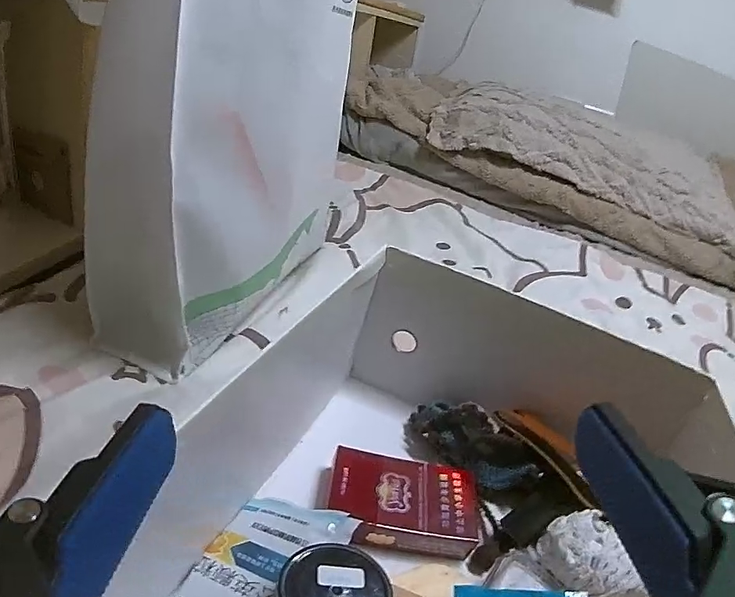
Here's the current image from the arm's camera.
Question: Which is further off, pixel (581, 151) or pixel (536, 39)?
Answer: pixel (536, 39)

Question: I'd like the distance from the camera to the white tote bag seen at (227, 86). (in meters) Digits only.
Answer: 0.258

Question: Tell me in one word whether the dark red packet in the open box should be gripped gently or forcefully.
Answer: Gently

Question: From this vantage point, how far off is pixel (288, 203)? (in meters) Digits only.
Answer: 0.357

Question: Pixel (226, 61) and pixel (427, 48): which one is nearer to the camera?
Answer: pixel (226, 61)

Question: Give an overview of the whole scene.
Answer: An open white box holding assorted small items sits on a surface covered with a cartoon-patterned cloth, between the two blue-padded fingers of a gripper. A tall white bag stands to the left of the box. Behind them is what looks like a bed with a rumpled beige blanket against a pale wall.

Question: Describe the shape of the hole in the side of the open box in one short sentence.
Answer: The hole is round.

